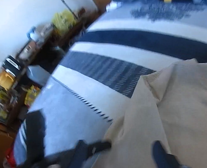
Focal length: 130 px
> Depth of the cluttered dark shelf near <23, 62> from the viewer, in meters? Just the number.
1.123
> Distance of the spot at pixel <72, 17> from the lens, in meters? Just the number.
1.292
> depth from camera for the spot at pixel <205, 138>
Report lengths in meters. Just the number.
0.136
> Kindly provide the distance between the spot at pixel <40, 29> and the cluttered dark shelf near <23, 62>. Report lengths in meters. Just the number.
0.681
